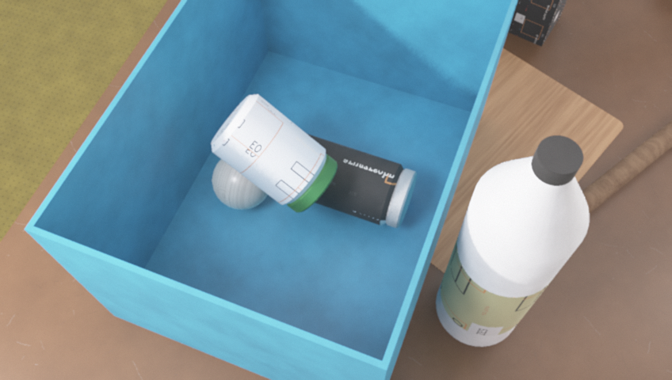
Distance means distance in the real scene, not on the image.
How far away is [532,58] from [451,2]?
23.5cm

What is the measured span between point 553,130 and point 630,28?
0.701 ft

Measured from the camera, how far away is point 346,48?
800 millimetres

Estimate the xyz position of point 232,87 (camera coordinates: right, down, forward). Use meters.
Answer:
(-0.127, -0.126, 0.789)

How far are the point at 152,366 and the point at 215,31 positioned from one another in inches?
14.27

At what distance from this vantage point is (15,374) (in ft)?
2.193

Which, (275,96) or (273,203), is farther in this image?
(275,96)

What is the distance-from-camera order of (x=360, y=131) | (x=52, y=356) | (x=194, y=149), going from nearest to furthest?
(x=52, y=356) < (x=194, y=149) < (x=360, y=131)

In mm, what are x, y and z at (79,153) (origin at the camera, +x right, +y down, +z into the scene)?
(-214, -31, 536)

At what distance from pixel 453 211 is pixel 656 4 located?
0.450m

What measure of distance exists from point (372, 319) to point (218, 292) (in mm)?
170

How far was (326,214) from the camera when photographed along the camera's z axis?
0.746m

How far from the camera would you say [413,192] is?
2.489 ft

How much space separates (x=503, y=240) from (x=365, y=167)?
0.817 feet

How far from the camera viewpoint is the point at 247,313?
1.533 ft

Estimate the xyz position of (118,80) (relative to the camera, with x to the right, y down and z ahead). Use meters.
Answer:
(-0.289, -0.146, 0.852)

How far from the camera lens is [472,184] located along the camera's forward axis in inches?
30.17

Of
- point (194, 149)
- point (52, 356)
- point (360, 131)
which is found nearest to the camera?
point (52, 356)

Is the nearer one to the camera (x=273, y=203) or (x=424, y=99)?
(x=273, y=203)

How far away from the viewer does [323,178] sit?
0.634 m

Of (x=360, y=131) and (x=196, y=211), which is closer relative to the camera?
(x=196, y=211)

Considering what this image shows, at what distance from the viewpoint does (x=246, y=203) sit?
71.2 centimetres

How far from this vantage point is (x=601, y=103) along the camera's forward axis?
82.1 cm
